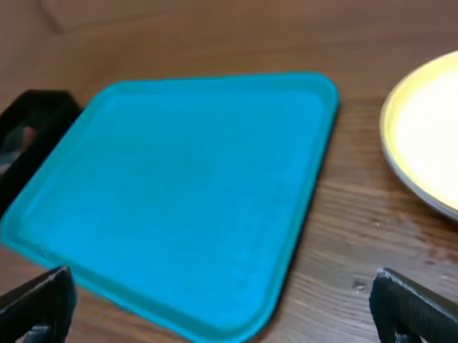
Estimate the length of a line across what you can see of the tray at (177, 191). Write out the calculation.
Physical size ≈ 30.3 cm
Edges: (119, 304), (229, 76)
Apparent size = sqrt((229 - 119)^2 + (304 - 76)^2) = 253 px
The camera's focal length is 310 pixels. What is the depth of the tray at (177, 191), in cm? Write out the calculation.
Distance = focal length * physical size / apparent size = 310 * 30.3 / 253 = 37.1 cm
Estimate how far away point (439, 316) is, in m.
0.066
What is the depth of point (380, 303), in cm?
9.0
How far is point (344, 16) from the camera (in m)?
0.426
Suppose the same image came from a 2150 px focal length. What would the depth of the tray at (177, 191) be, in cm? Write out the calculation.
Distance = focal length * physical size / apparent size = 2150 * 30.3 / 253 = 257.5 cm
